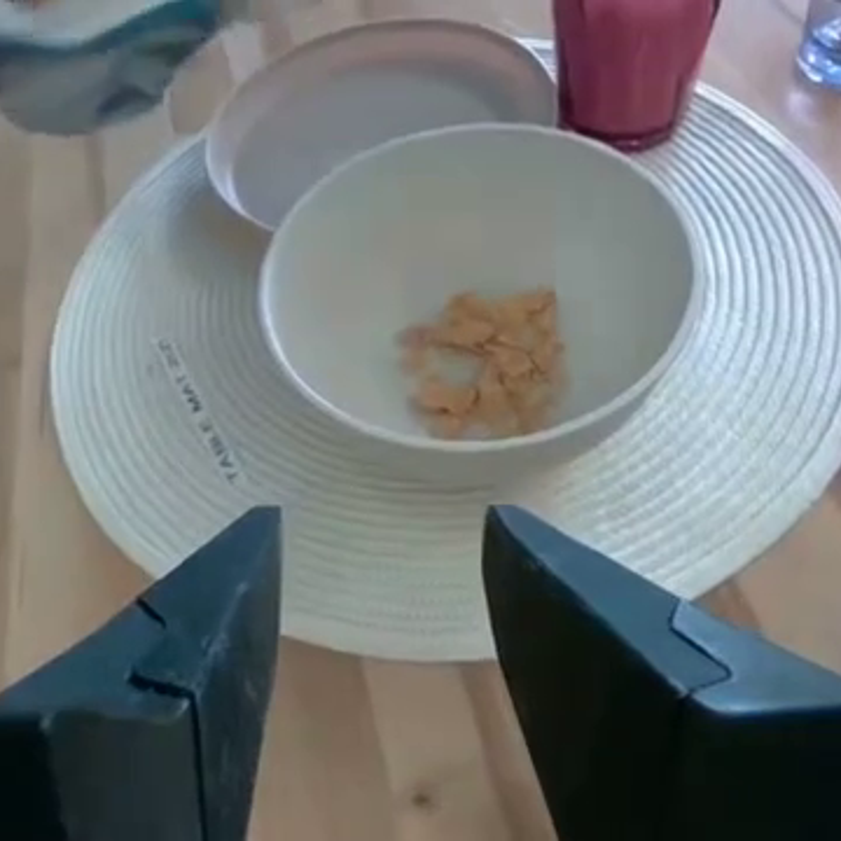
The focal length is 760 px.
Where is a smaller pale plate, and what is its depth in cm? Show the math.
Location: (367, 106)
Edges: (210, 165), (525, 48)
Size in the image = √((525 − 210)² + (165 − 48)²) = 336 px
Actual size ≈ 18.9 cm
Depth = focal length × actual size ÷ size in the image = 760 × 18.9 ÷ 336 = 42.7 cm
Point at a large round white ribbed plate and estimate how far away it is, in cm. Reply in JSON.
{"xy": [753, 351], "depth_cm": 30.3}
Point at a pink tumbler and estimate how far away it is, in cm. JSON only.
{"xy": [629, 57], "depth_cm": 33.6}
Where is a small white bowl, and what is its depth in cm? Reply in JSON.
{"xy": [473, 279], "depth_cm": 33.7}
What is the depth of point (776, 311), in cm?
31.1
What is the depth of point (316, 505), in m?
0.302
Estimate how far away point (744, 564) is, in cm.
25.8
